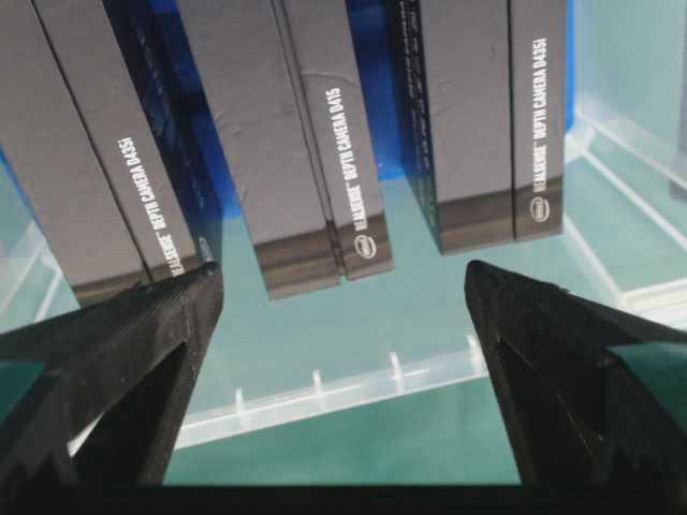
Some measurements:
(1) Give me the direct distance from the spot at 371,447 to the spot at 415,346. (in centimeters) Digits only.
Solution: 25.3
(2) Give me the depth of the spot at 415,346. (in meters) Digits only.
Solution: 0.266
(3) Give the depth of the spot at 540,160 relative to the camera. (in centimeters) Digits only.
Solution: 26.3
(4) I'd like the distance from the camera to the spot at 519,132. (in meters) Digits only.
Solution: 0.256
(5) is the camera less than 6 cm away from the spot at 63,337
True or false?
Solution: false
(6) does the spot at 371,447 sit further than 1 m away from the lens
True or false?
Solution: false
